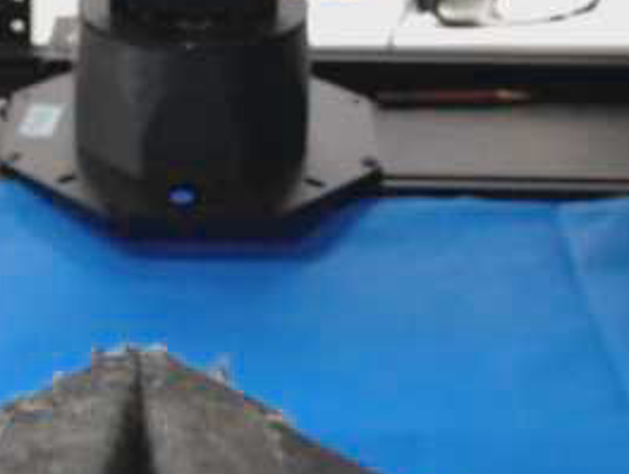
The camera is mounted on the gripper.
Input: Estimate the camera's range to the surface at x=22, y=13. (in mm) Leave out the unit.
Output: 837
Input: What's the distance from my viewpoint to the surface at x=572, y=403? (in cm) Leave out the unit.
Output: 59.3
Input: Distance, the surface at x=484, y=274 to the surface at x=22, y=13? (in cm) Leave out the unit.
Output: 31.4
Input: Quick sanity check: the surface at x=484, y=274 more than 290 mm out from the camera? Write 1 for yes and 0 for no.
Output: 1
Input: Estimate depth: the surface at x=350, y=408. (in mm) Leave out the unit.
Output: 578
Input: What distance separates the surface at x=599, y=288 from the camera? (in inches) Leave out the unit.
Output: 26.3
